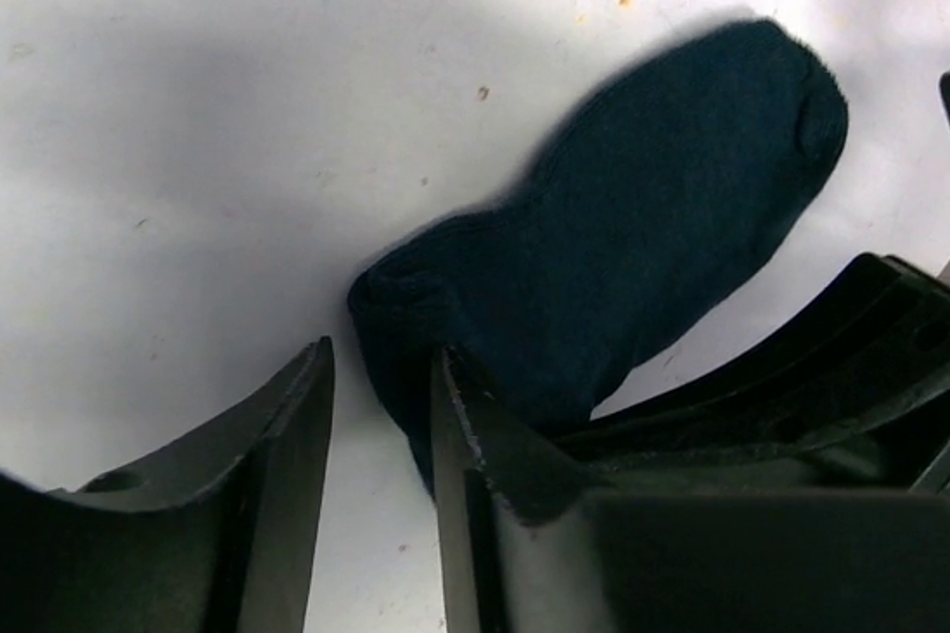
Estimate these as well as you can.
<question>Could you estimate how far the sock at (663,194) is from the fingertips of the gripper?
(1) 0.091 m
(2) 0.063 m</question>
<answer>1</answer>
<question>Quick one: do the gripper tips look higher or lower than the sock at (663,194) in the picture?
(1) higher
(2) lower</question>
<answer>2</answer>
